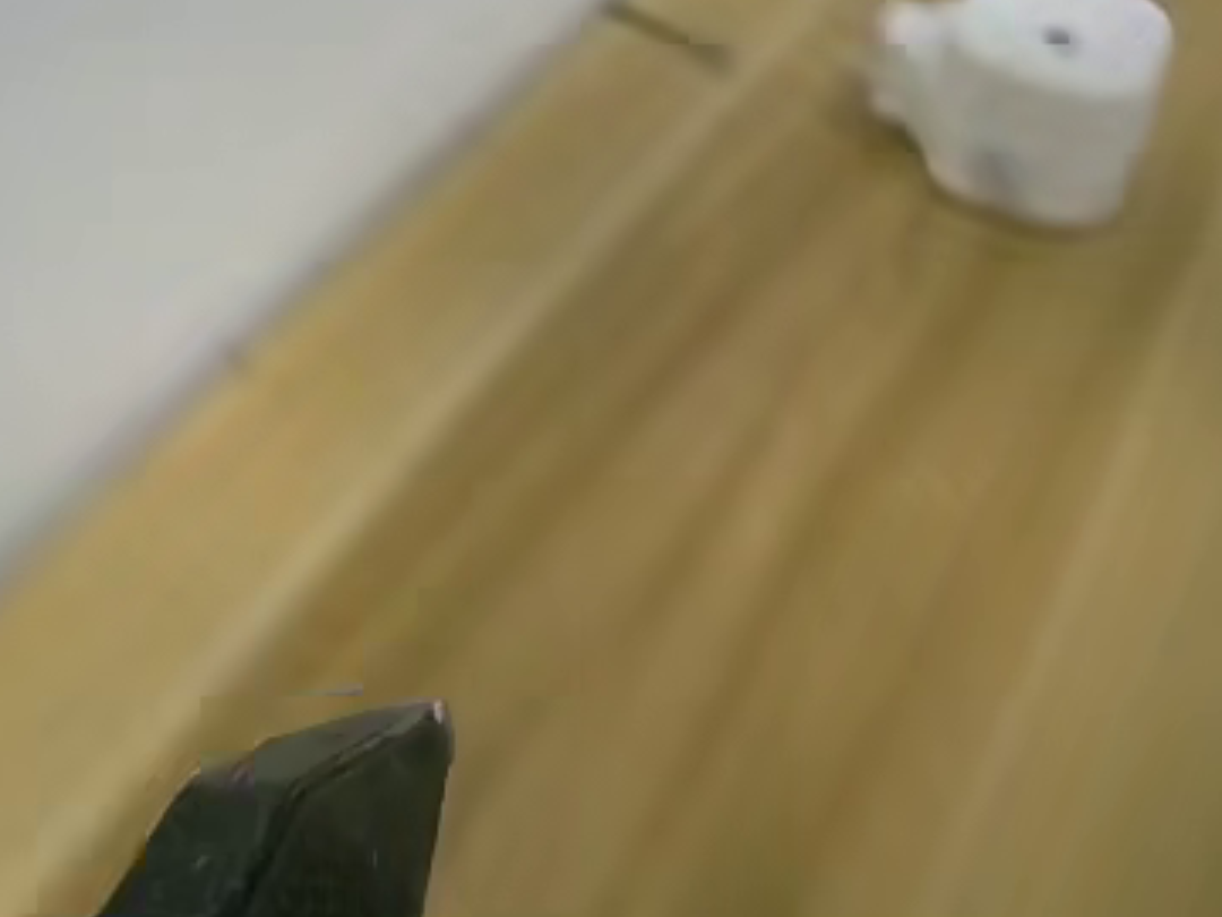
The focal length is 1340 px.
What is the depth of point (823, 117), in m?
0.404
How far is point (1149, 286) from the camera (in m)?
0.366
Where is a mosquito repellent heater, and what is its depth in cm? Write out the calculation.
Location: (1026, 83)
Opposite edges: (872, 34), (1152, 127)
Apparent size = sqrt((1152 - 872)^2 + (127 - 34)^2) = 295 px
Actual size ≈ 7.8 cm
Distance = focal length * actual size / apparent size = 1340 * 7.8 / 295 = 35.4 cm
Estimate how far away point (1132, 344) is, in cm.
35.1
